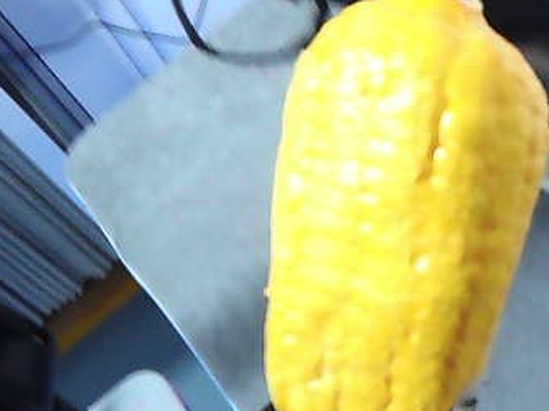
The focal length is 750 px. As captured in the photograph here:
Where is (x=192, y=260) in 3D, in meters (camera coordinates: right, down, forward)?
(-0.070, 0.048, 0.663)

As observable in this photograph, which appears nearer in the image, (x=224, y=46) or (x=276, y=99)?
(x=276, y=99)

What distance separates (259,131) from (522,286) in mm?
326

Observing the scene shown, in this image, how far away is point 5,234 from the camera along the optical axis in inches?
69.87

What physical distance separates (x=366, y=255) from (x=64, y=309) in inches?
77.43

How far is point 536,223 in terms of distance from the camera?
1.710 feet

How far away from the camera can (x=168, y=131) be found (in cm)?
80.4

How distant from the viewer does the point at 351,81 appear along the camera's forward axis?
0.110m

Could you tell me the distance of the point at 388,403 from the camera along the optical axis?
0.112m

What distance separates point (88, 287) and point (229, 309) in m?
1.452

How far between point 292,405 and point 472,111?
53 mm

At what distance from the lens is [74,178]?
82.7cm

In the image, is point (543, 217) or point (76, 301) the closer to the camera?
point (543, 217)

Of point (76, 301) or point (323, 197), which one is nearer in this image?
point (323, 197)

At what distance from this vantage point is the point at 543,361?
0.452 metres

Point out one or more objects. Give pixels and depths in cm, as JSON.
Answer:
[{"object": "corn", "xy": [400, 264], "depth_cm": 10.9}]

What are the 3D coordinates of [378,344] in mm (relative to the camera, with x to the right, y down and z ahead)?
(15, 21, 111)

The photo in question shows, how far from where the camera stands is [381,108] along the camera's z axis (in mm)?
108
